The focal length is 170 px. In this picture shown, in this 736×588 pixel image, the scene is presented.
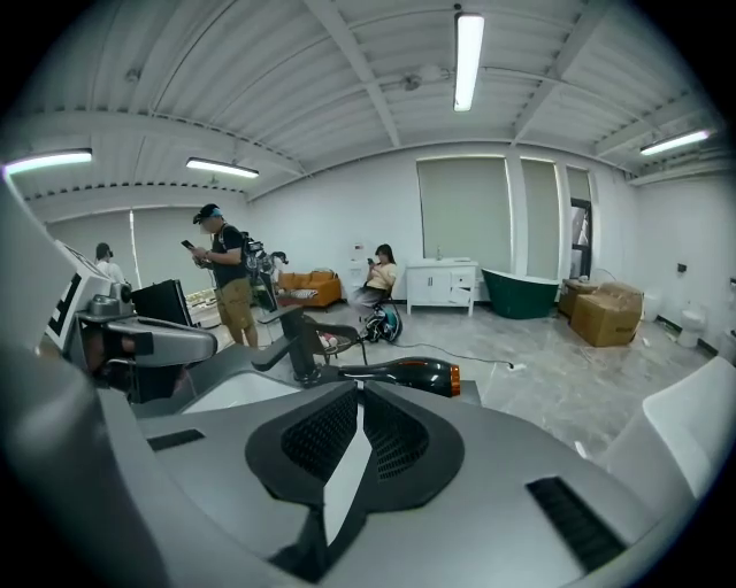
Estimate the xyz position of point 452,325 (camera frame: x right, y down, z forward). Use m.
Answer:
(1.131, 0.406, 2.136)

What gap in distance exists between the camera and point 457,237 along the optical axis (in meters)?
2.633

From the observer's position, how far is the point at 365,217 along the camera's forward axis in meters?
2.990

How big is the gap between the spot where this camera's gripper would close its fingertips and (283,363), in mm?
483

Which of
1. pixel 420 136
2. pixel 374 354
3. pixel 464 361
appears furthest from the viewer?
pixel 420 136

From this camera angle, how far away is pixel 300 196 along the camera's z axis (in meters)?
3.236

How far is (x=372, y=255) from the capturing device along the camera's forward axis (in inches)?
119.17

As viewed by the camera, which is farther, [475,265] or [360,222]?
[360,222]

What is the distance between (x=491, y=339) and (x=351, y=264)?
2302mm

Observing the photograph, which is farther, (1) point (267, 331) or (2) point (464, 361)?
(1) point (267, 331)

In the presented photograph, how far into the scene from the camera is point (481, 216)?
2411 millimetres

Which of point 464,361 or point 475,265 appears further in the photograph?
point 475,265

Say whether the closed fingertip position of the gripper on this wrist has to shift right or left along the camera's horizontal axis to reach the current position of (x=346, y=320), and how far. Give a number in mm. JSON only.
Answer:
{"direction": "left", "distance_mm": 292}

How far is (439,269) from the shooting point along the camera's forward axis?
2.317 m

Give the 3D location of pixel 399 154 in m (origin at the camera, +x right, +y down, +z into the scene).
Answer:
(0.576, -2.435, 2.512)

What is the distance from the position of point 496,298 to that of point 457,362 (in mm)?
1410

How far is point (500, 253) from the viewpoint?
8.052ft

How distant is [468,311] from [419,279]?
896mm

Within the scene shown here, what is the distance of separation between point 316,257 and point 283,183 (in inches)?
70.97

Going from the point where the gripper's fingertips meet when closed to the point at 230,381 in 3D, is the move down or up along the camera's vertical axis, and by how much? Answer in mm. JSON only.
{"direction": "down", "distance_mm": 201}

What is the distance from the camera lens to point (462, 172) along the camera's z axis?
2311 mm

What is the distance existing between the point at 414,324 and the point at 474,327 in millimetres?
783

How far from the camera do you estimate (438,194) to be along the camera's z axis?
2.548m

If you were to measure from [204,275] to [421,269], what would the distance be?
13.920 ft

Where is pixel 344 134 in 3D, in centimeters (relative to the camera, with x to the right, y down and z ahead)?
(-32.9, -240.7, 206.4)

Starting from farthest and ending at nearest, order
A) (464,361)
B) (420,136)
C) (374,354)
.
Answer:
1. (420,136)
2. (374,354)
3. (464,361)

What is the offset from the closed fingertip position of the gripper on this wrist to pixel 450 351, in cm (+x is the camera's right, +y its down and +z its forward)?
(85.1, 52.5, 150.4)
